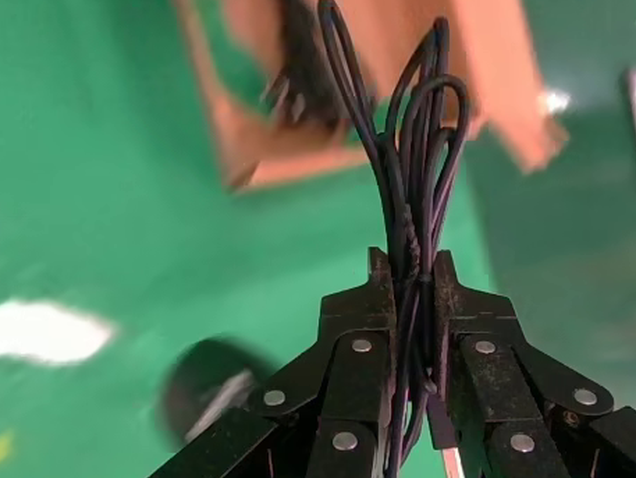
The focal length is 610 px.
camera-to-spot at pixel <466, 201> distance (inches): 18.7
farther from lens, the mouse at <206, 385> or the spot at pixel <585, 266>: spot at pixel <585, 266>
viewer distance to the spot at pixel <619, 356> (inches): 58.0
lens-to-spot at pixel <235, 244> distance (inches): 15.8
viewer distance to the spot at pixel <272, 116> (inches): 16.3
